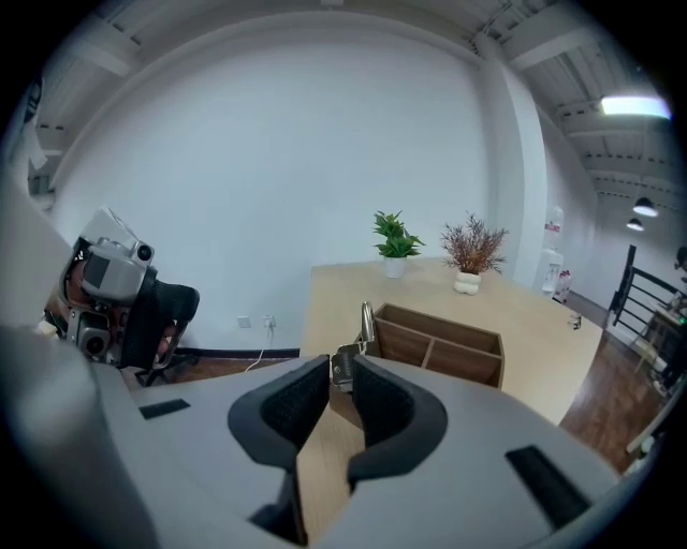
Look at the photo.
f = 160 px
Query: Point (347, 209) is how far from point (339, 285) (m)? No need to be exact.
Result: About 0.48 meters, straight-line.
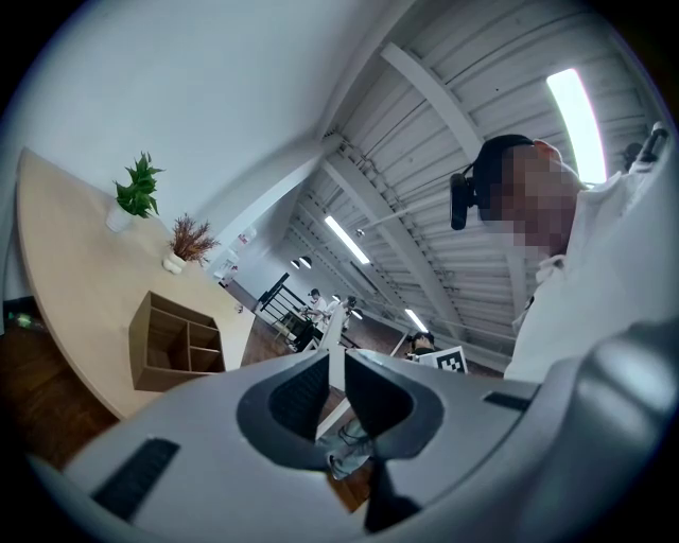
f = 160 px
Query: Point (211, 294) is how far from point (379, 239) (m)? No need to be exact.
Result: About 3.04 meters, straight-line.
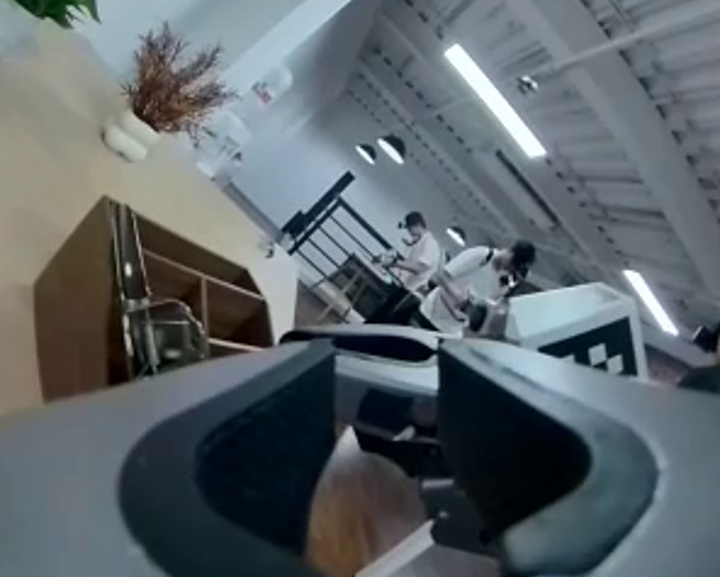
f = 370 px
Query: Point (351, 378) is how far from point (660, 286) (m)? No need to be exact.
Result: About 4.84 meters, straight-line.
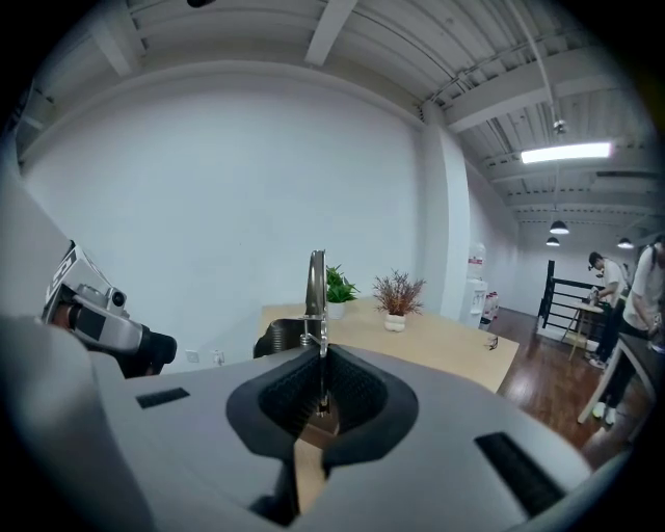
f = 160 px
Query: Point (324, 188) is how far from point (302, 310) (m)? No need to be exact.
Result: About 0.82 meters, straight-line.
